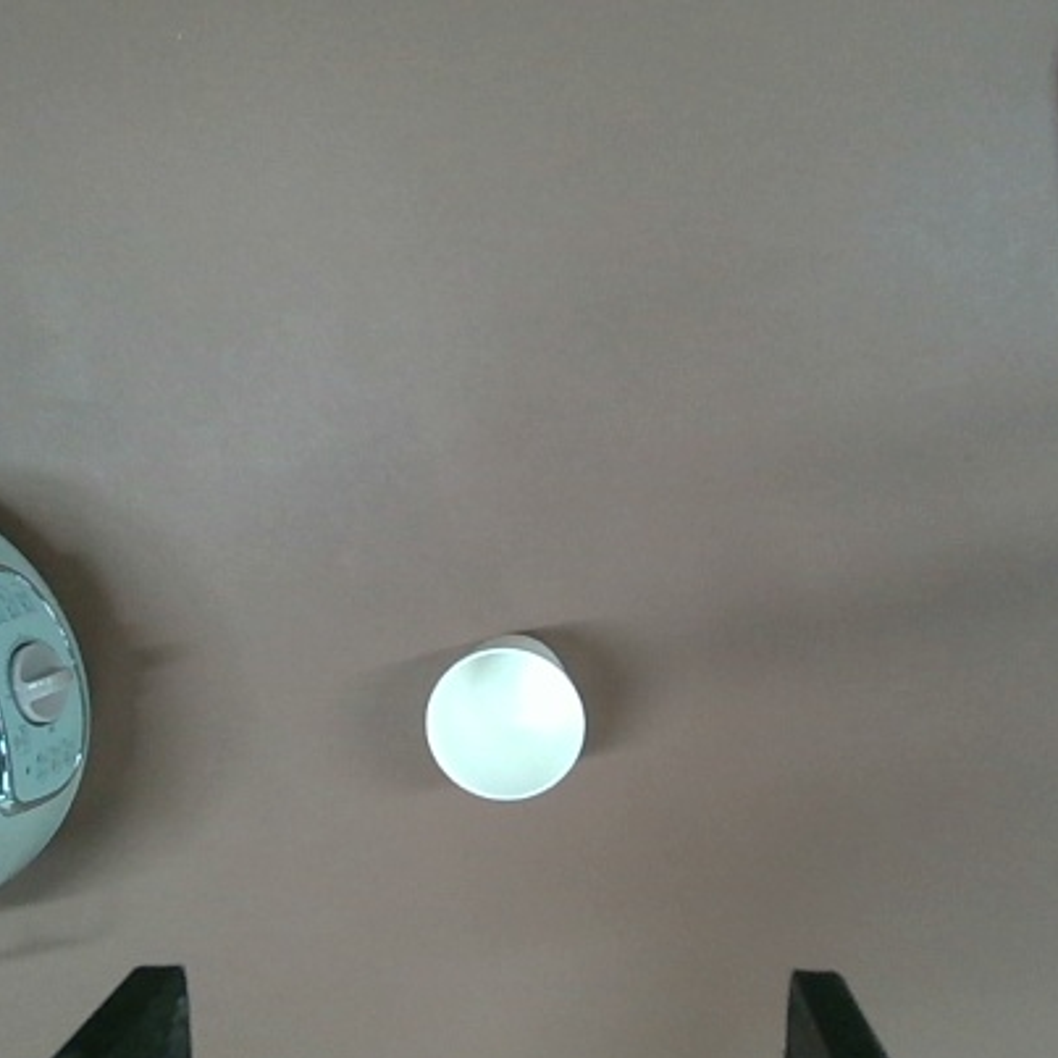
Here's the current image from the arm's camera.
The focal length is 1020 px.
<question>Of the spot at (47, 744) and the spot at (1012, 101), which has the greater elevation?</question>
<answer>The spot at (47, 744)</answer>
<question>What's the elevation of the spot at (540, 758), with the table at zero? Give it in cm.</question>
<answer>8.0 cm</answer>
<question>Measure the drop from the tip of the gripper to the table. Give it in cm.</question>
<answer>40.8 cm</answer>
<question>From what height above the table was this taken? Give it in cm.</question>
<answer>55.6 cm</answer>
